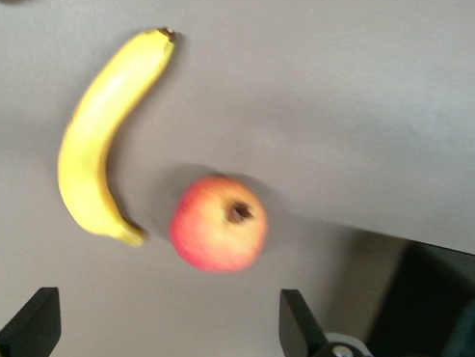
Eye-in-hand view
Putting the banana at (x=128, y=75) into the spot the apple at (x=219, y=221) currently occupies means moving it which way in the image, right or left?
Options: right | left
right
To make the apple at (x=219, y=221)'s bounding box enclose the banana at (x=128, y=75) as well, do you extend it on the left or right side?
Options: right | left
left
